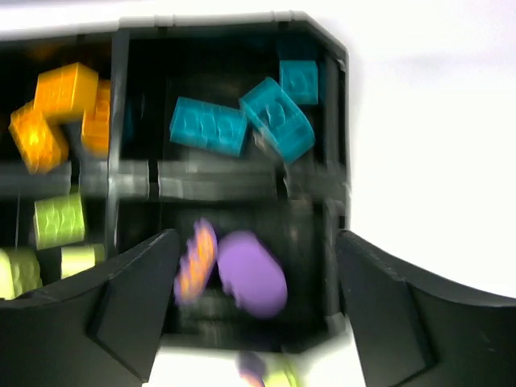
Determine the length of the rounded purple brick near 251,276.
74 mm

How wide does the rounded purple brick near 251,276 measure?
46 mm

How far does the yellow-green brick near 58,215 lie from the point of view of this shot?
292 mm

